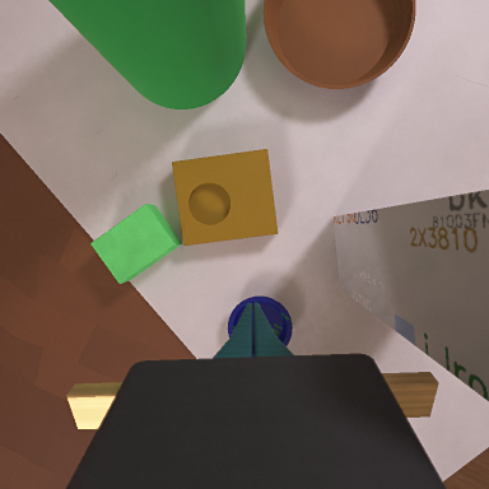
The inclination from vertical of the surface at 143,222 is 90 degrees.
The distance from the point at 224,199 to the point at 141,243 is 0.069 m.
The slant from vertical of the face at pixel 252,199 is 90 degrees.
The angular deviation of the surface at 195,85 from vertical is 2 degrees.
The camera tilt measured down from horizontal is 85 degrees.
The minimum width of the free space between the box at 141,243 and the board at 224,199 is 0.004 m.
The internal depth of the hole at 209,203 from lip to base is 0.005 m.
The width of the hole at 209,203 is 0.031 m.
